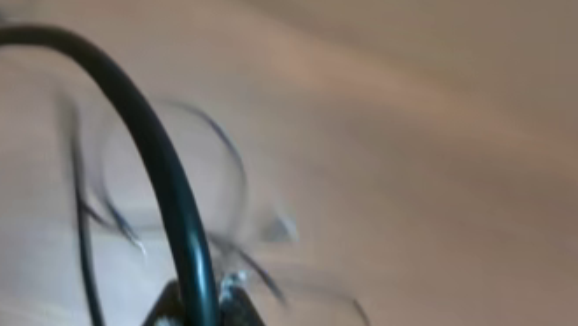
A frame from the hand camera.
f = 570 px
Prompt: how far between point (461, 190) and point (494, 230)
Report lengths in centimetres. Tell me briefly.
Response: About 6.4 cm, straight-line.

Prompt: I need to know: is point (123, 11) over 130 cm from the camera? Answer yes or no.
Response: No

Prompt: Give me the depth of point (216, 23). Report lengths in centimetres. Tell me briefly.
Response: Depth: 63.6 cm.

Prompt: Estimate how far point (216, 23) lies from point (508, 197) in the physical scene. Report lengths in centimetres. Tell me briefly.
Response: Close to 43.3 cm.

